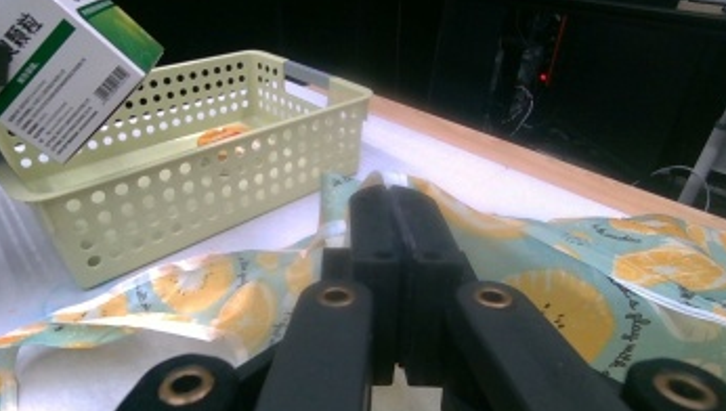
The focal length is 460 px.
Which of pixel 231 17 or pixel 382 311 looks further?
pixel 231 17

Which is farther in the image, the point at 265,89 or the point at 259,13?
the point at 259,13

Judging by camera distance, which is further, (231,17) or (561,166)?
(231,17)

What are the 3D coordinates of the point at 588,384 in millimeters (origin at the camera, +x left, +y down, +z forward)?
(-27, 22, 55)

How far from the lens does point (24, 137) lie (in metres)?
0.250

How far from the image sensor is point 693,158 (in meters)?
1.436

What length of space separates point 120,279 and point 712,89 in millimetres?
1629

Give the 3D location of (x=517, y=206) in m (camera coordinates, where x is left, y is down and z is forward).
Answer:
(-0.139, 0.001, 0.416)

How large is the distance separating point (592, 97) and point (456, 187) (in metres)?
1.548

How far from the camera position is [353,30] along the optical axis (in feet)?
5.088

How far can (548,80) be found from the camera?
1.881 metres

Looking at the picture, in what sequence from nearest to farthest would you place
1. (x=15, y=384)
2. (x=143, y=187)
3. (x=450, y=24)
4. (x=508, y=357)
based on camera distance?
1. (x=508, y=357)
2. (x=15, y=384)
3. (x=143, y=187)
4. (x=450, y=24)

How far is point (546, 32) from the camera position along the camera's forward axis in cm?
183.5

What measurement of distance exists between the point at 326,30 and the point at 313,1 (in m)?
0.106

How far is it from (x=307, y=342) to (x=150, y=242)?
0.992 ft

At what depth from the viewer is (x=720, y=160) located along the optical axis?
54.59 inches

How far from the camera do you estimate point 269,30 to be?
1.318 m

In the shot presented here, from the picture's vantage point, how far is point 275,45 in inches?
53.47

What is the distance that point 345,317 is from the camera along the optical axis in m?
0.068

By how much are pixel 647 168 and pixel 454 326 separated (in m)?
1.788

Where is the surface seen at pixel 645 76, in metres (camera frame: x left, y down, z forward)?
(-0.934, -0.427, 1.530)

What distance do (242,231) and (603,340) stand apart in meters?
0.277

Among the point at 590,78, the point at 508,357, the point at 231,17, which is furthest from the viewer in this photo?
the point at 590,78
